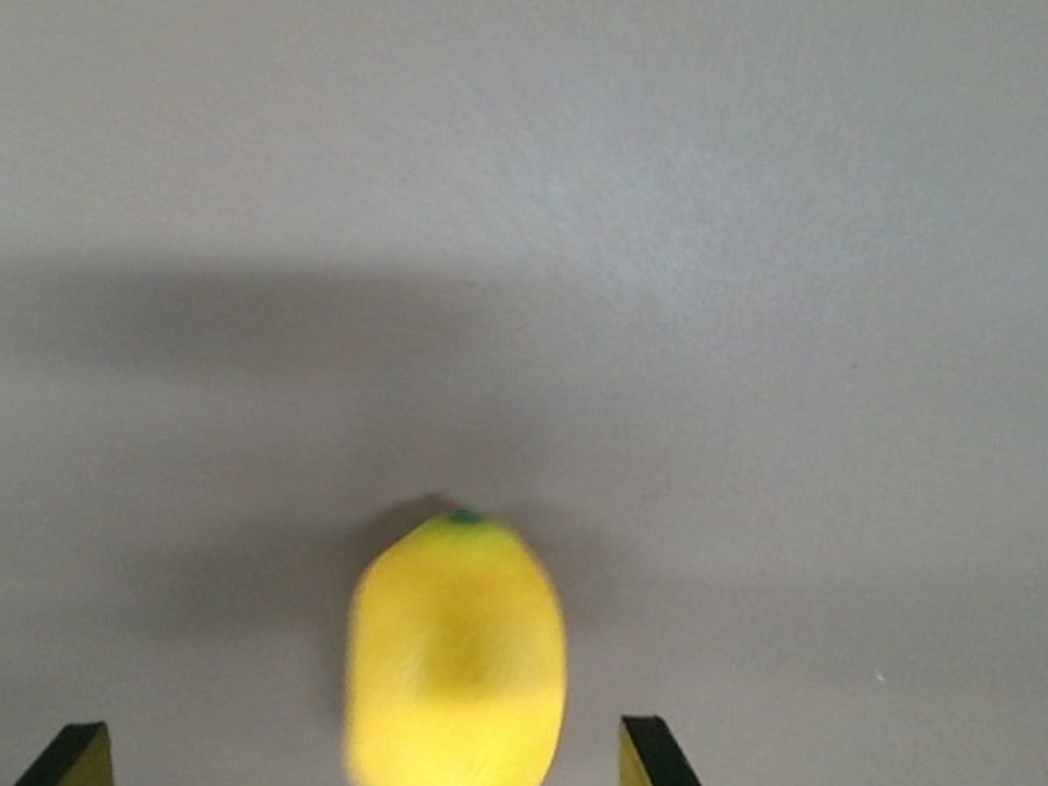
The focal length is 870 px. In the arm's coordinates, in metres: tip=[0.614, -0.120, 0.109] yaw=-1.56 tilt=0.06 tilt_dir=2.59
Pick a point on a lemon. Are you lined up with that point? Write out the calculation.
Lemon: at (458, 668)
Going straight down, the gripper lands at: (381, 641)
Offset right in the image ≈ 0.018 m
Offset up in the image ≈ -0.005 m
Image right, in the arm's axes = (cos(yaw), sin(yaw)) = (cos(-1.56), sin(-1.56)) = (0.011, -1.000)
Image up, in the arm's axes = (-sin(yaw), cos(yaw)) = (1.000, 0.011)
Move = offset right × image right + offset up × image up = 0.018 × (0.011, -1.000) + (-0.005) × (1.000, 0.011) = (-0.005, -0.018) m
New position = tip + move = (0.614, -0.120) + (-0.005, -0.018) = (0.609, -0.138) m
Length of the move = √((-0.005)² + (-0.018)²) = 0.019 m
Lined up (within 0.02 m)? 0.019 < 0.02, so yes
